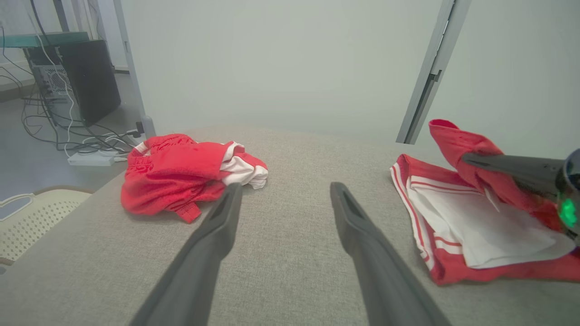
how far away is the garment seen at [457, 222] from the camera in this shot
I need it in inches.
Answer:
9.6
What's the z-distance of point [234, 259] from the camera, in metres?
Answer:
0.213
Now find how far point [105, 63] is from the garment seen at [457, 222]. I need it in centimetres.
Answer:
212.5
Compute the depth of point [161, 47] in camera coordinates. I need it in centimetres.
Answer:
71.5
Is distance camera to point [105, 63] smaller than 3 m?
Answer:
yes
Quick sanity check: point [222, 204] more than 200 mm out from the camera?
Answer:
no
